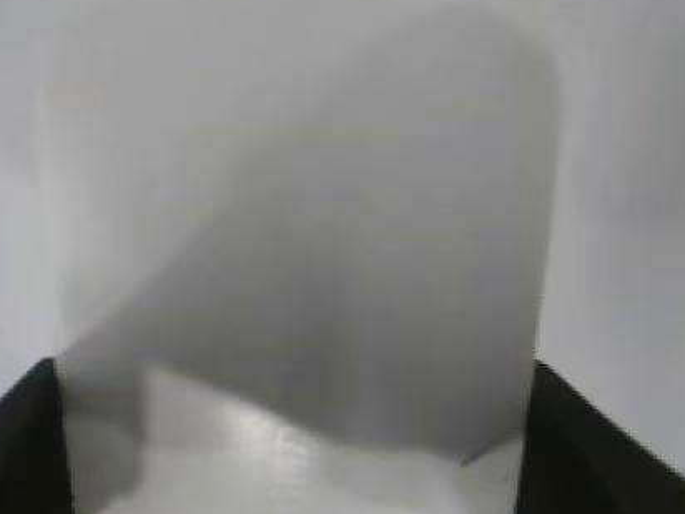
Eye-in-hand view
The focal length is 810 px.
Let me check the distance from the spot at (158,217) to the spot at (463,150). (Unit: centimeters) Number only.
3.6

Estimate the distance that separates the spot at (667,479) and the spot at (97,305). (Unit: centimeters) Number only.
6.6

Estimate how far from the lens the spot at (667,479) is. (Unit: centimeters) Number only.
8.7

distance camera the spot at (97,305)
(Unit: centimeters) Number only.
9.8

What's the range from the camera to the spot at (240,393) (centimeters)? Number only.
10.3

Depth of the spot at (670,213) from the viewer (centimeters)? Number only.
23.8

